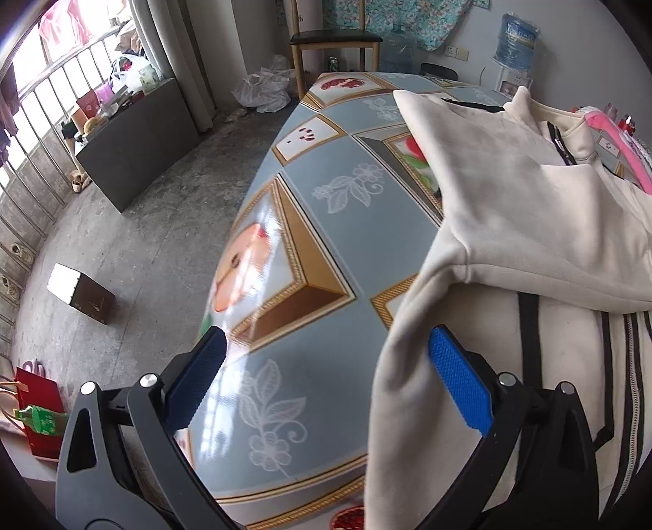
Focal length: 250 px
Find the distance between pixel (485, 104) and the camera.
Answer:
10.5 inches
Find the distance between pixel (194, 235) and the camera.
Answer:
30.9 inches
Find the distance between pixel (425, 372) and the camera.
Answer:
4.0 inches
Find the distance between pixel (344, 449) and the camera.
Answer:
3.8 inches
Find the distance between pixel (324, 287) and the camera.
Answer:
5.5 inches
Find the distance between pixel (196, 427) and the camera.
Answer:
4.5 inches
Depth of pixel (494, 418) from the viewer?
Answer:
1.9 inches
